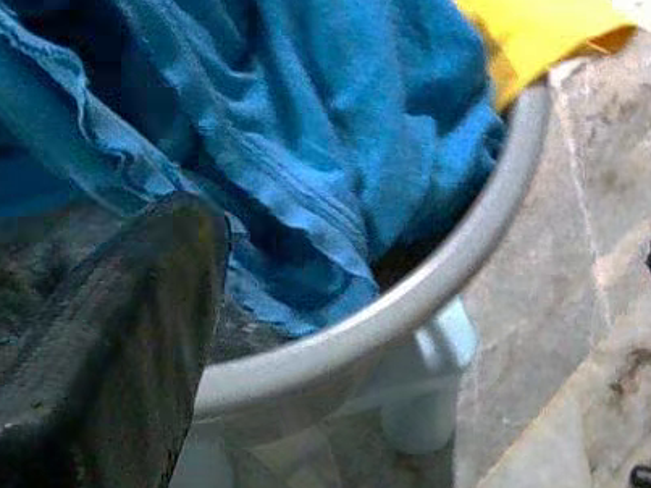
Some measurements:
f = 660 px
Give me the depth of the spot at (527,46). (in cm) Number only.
28.2

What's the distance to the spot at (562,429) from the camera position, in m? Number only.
0.800

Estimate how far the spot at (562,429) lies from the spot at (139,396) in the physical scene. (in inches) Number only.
32.4

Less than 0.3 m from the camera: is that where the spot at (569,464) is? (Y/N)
N

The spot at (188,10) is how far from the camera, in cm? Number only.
21.4

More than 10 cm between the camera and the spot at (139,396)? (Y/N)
N

